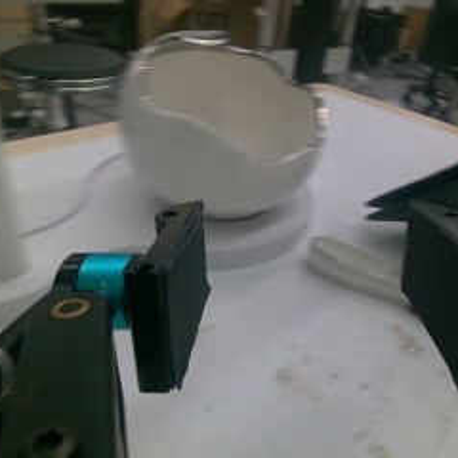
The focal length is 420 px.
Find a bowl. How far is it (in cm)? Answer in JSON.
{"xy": [218, 134], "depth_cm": 21.8}
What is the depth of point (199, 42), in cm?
26.4
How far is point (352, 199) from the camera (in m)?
0.363
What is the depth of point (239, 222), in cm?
28.4
